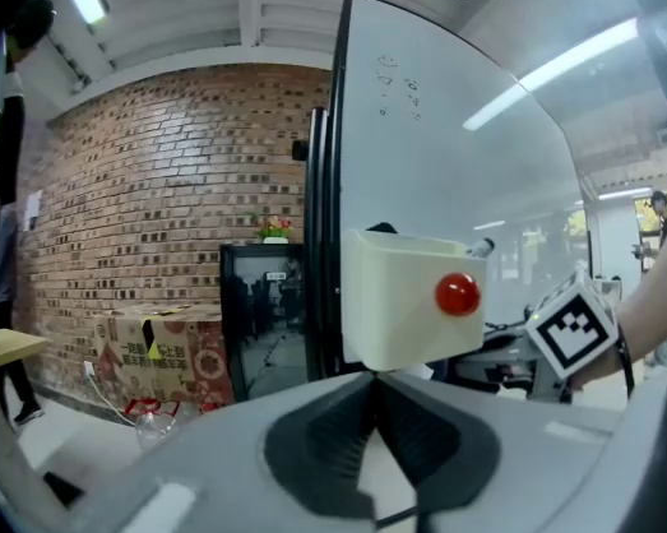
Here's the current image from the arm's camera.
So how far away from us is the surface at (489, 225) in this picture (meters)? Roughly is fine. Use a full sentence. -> The surface at (489, 225) has a depth from the camera of 0.29 meters.
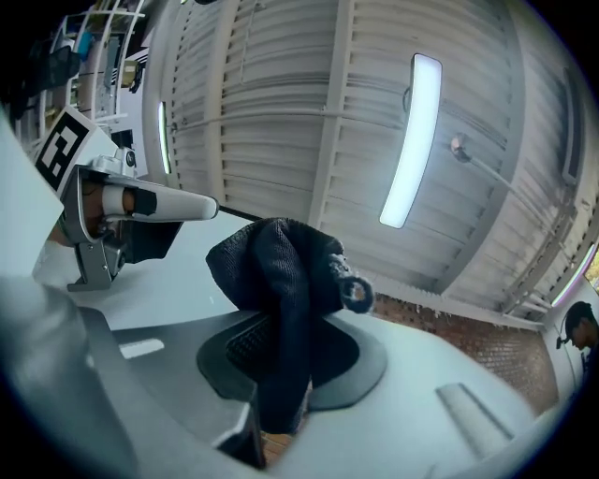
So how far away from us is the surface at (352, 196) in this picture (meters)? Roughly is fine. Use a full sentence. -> The surface at (352, 196) has a depth from the camera of 1.20 meters.
